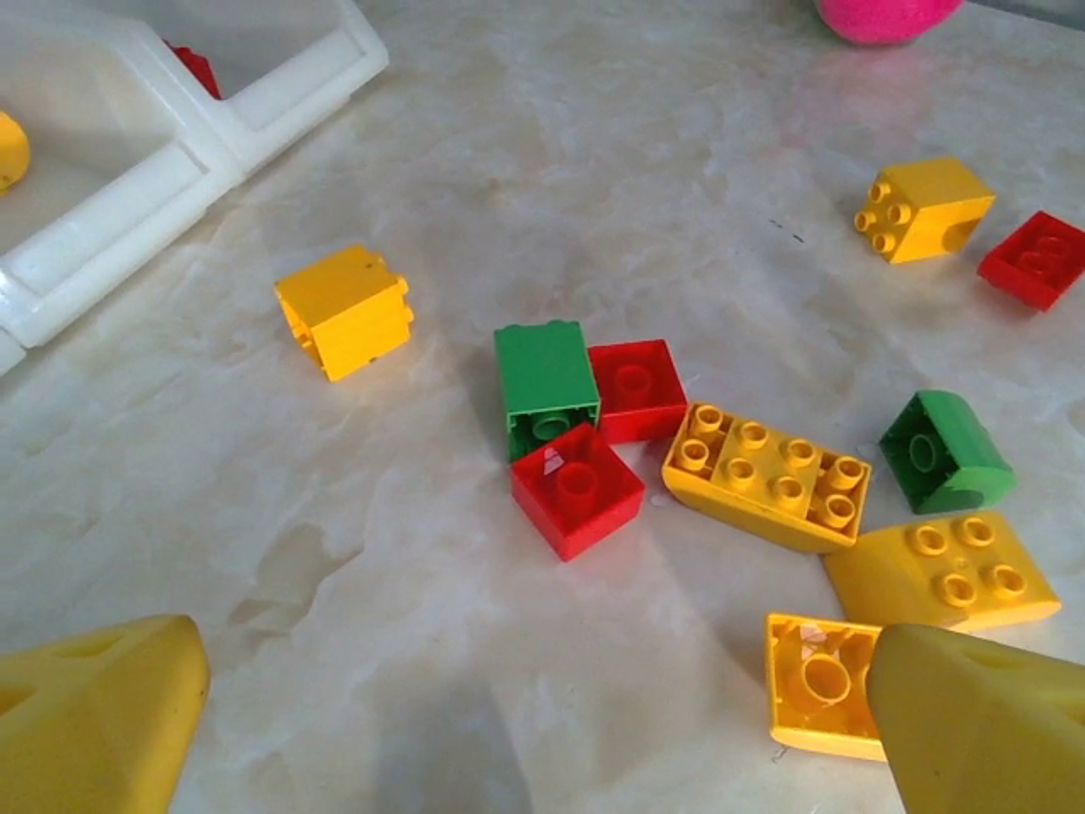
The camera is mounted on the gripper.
Input: left or right: which way does the green lego @ x=946, y=465 go to reach the yellow-orange lego @ x=758, y=479?
Output: left
Input: Compared with 1cm, is the yellow-orange lego @ x=758, y=479 narrower?
Output: No.
Input: Would the yellow brick @ x=816, y=657 need to be nudged right or left to be horizontally centred in the image?
Output: left
Input: To reach the yellow brick @ x=816, y=657, which vertical direction in the picture must the yellow-orange lego @ x=758, y=479 travel?
Output: down
Input: Regarding the picture, is the green lego @ x=946, y=465 down or up from the yellow brick @ x=816, y=657?
Output: up
